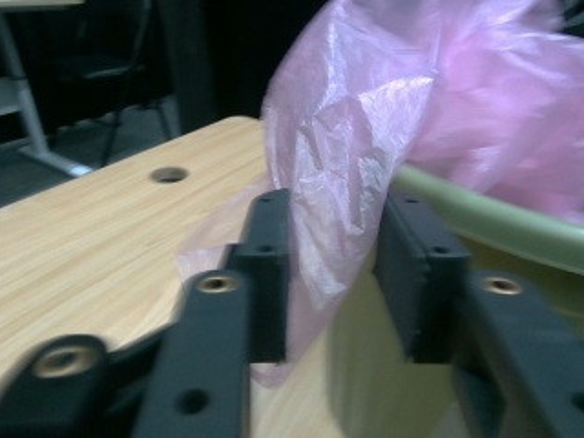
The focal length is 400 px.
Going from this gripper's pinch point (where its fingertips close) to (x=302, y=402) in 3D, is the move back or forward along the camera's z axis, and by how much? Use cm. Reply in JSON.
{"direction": "forward", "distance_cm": 15.4}

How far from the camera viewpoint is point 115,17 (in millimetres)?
2009

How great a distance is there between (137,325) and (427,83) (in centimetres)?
29.2

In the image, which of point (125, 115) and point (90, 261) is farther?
point (125, 115)

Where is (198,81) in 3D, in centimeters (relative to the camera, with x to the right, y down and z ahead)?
(-36.3, -53.5, 154.4)

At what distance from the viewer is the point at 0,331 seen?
0.307 metres

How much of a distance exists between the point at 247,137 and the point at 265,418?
0.482 m

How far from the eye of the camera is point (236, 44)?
1.472 meters

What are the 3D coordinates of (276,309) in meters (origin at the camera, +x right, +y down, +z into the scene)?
(-0.003, 0.018, 0.080)

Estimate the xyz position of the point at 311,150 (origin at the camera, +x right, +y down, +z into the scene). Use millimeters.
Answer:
(5, -19, 109)

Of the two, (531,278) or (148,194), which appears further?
(148,194)

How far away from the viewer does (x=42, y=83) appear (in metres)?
2.099

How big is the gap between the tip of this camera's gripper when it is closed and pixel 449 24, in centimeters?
8.3

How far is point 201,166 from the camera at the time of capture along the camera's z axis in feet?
1.834

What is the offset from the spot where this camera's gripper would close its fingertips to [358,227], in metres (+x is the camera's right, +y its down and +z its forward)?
(0.004, -0.005, -0.014)

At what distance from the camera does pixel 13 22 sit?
1.910 m

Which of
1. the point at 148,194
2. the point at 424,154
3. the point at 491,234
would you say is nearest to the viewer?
the point at 491,234

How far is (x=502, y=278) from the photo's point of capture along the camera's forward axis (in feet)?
0.235

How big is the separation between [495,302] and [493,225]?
0.036m

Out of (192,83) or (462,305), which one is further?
(192,83)

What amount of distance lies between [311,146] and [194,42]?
1545mm

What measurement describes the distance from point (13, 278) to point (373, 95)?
378mm

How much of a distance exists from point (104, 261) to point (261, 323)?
347mm

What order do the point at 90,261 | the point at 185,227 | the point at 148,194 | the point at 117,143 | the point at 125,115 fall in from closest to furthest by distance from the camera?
the point at 90,261
the point at 185,227
the point at 148,194
the point at 117,143
the point at 125,115

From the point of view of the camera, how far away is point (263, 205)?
99 millimetres

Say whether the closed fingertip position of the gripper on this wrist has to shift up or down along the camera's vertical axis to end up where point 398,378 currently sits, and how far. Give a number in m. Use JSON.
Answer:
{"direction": "down", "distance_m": 0.066}

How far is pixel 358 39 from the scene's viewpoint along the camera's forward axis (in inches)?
4.87
